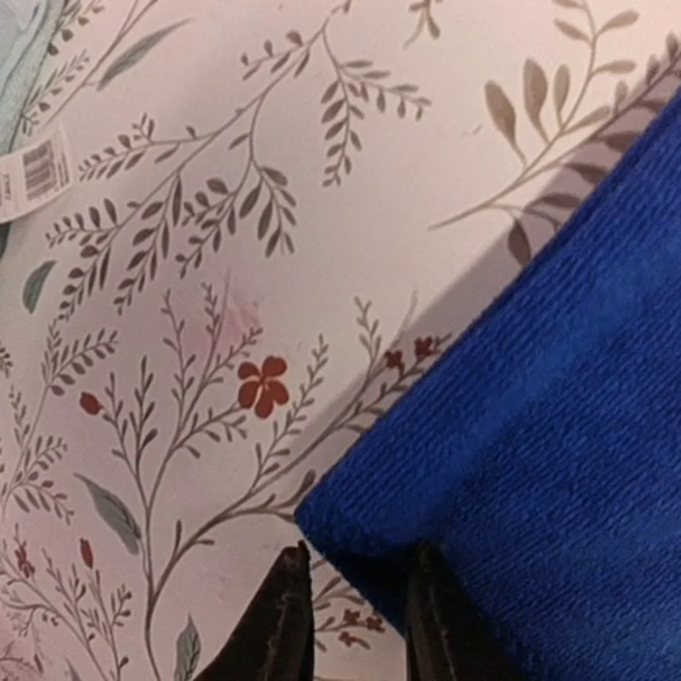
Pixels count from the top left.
(1) Which direction and how far sideways to align the fingertips with the cloth at (x=628, y=458)?
Solution: 4.3 centimeters right.
(2) In the gripper frame, how far must I translate up or down so I'm aligned with the cloth at (x=628, y=458)?
Solution: Roughly 3.1 centimeters up.
